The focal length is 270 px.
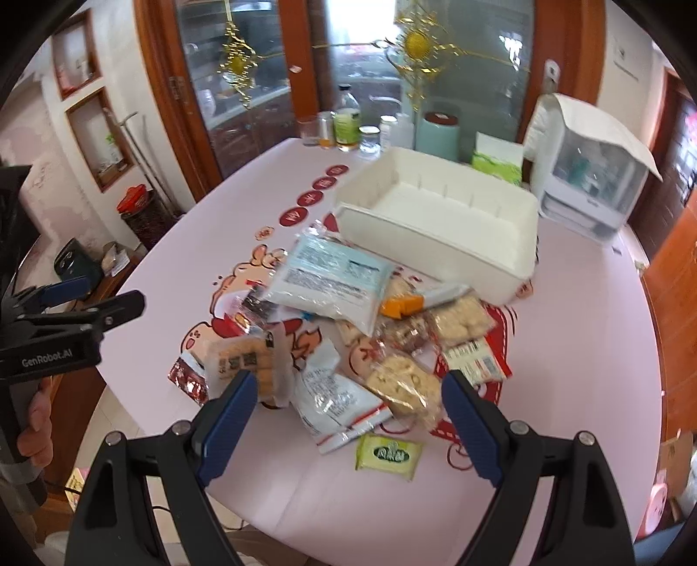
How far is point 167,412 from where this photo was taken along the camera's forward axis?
0.932 ft

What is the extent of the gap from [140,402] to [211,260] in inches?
11.20

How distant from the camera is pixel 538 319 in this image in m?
0.335

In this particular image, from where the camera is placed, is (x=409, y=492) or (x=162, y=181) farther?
(x=162, y=181)

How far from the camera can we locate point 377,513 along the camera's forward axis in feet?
0.706

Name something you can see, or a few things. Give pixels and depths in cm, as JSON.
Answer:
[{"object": "empty white bin", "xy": [440, 222], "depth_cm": 46.3}, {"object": "big pale-blue bag", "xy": [333, 281], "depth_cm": 33.2}, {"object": "small green packet", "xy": [388, 455], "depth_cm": 24.1}, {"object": "white pouch", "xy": [336, 403], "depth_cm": 24.3}, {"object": "dark red sachet", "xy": [187, 379], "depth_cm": 30.0}]

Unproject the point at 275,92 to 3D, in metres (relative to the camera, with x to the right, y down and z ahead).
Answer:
(-0.262, -0.729, 0.702)

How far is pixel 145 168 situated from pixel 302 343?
149.5 cm

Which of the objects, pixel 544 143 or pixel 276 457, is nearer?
pixel 276 457

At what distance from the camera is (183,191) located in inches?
48.72

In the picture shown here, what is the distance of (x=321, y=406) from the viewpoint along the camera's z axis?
24.2 cm

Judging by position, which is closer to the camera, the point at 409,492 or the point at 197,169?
the point at 409,492

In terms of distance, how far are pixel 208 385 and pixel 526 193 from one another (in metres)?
0.594

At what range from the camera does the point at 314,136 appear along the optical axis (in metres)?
0.680

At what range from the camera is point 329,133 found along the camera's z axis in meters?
0.648

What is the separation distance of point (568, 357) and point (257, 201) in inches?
26.32

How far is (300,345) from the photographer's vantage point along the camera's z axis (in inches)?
13.37

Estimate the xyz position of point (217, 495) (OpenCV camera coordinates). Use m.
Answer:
(-0.158, 0.234, 0.224)
